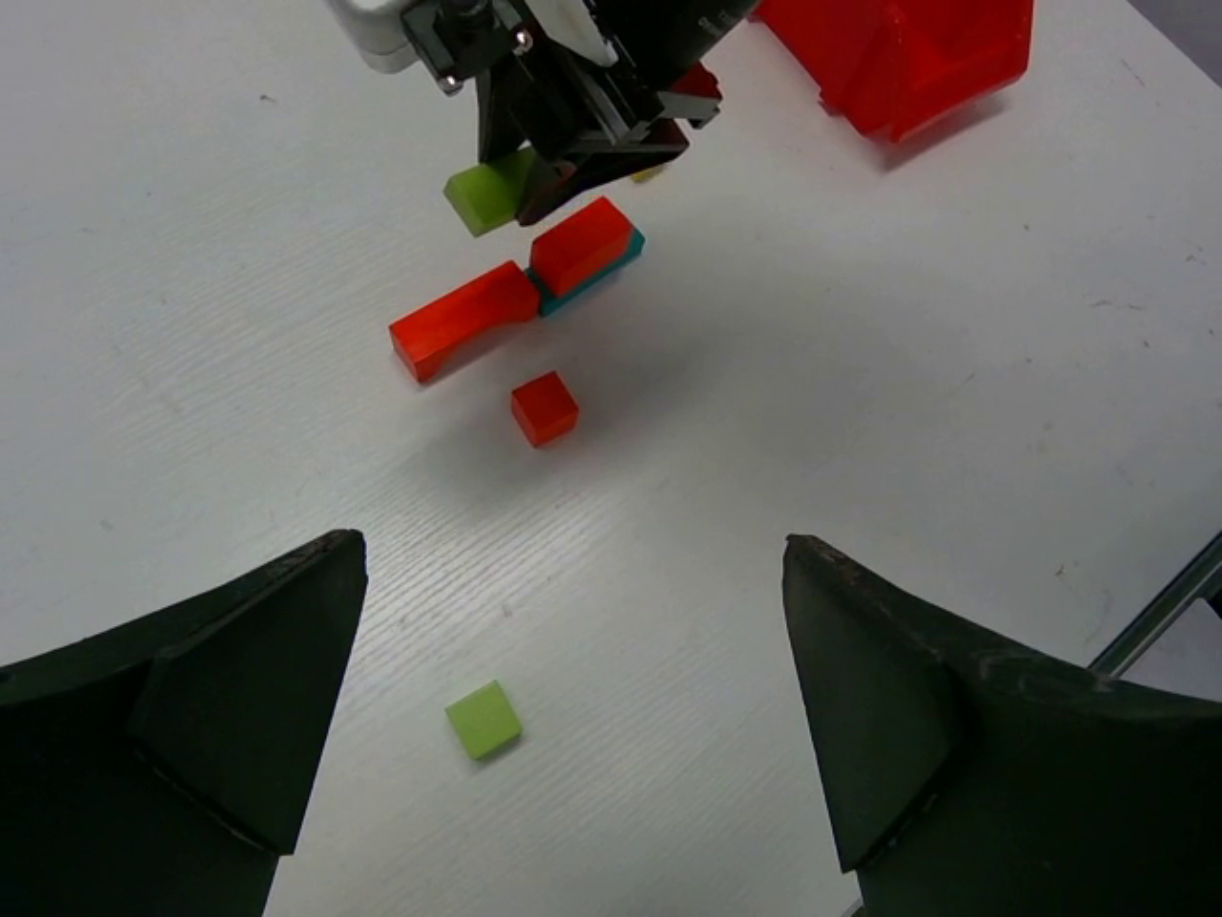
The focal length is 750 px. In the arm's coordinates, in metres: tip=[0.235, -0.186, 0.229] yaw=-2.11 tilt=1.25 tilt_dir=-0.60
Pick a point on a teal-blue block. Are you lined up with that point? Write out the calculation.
Teal-blue block: at (548, 304)
Spot straight below the gripper: (509, 664)
Offset right in the image ~ 0.012 m
Offset up in the image ~ 0.188 m
Image right, in the arm's axes = (cos(yaw), sin(yaw)) = (cos(-2.11), sin(-2.11)) = (-0.513, -0.858)
Image up, in the arm's axes = (-sin(yaw), cos(yaw)) = (0.858, -0.513)
Move = offset right * image right + offset up * image up = 0.012 * (-0.513, -0.858) + 0.188 * (0.858, -0.513) = (0.155, -0.107) m
Goal = tip + move = (0.235, -0.186) + (0.155, -0.107) = (0.390, -0.293) m
Length of the move = sqrt(0.155**2 + (-0.107)**2) = 0.188 m
Lined up (within 0.02 m)? 0.188 >= 0.02, so no
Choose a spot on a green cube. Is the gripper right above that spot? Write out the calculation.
Green cube: at (485, 721)
Spot straight below the gripper: (509, 664)
Offset right in the image ~ -0.011 m
Offset up in the image ~ -0.025 m
Image right, in the arm's axes = (cos(yaw), sin(yaw)) = (cos(-2.11), sin(-2.11)) = (-0.513, -0.858)
Image up, in the arm's axes = (-sin(yaw), cos(yaw)) = (0.858, -0.513)
Move = offset right * image right + offset up * image up = -0.011 * (-0.513, -0.858) + (-0.025) * (0.858, -0.513) = (-0.016, 0.022) m
Goal = tip + move = (0.235, -0.186) + (-0.016, 0.022) = (0.219, -0.164) m
Length of the move = sqrt((-0.016)**2 + 0.022**2) = 0.027 m
Lined up (within 0.02 m)? 0.027 >= 0.02, so no
